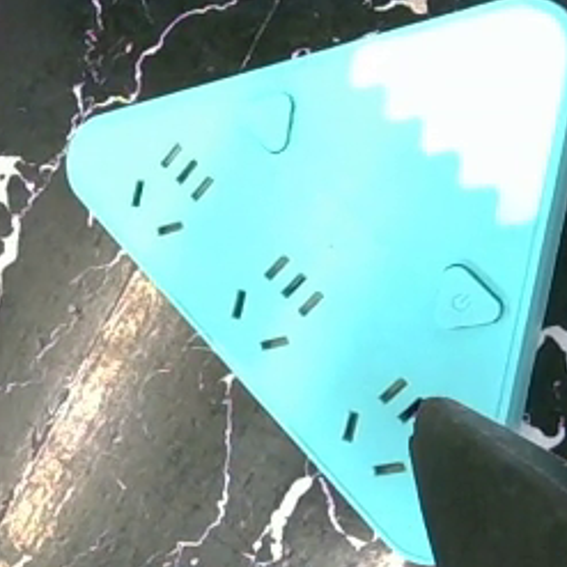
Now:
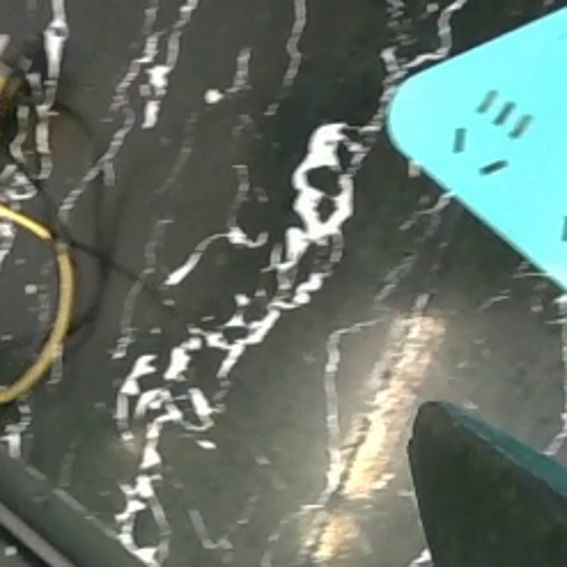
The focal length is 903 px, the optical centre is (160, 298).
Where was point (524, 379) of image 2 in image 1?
[180, 461]
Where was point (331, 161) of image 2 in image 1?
[2, 197]
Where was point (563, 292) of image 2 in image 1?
[227, 372]
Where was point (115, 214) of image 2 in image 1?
out of view
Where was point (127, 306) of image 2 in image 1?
out of view
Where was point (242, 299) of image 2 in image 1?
out of view
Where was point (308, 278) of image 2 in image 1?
out of view
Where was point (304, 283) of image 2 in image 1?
out of view
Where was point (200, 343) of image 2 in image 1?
out of view
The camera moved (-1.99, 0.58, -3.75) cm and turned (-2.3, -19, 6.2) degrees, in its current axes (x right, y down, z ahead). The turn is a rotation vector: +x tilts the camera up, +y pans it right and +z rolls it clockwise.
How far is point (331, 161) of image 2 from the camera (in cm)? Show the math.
Same point in image 1: (2, 197)
Lens distortion: small
Without the rotation = (2, 197) rotated by (2.3, 19, -6.2) degrees = (292, 162)
Shift in x = 292 - 331 = -39 px
Pixels from centre = 292 - 160 = 132 px
Depth = (focal length * move right - pixels from centre * move ahead) / shift = (903 * (-1.99) - 132 * (-3.75)) / (-39) = (-1796.97 - (-495)) / (-39) = -1301.97 / (-39) = 33.4 cm
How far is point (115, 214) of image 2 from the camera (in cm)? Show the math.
Same point in image 1: out of view, so can't triangulate
Estimated depth ~ 40.0 cm
